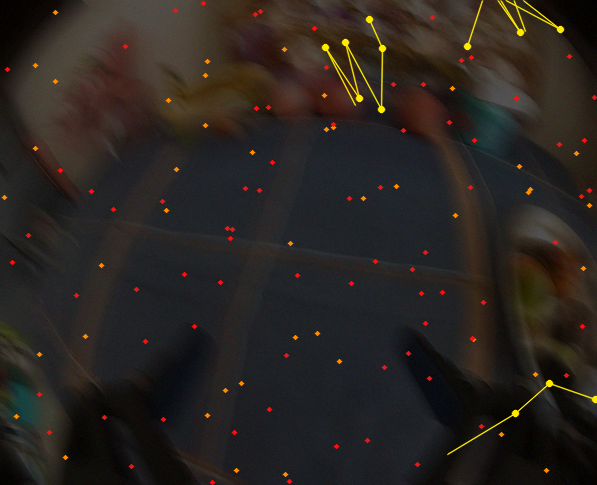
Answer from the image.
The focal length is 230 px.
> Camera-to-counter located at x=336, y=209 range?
22.0 centimeters
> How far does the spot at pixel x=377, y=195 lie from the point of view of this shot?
22.1 centimeters
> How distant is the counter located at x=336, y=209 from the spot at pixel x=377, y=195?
4.7 centimeters
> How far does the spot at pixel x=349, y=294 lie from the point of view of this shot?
18.1 centimeters
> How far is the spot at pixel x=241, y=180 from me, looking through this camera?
26.0 centimeters
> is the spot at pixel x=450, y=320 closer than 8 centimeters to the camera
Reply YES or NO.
NO
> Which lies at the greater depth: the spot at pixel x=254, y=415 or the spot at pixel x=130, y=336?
the spot at pixel x=130, y=336
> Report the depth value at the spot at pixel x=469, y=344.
14.5 centimeters
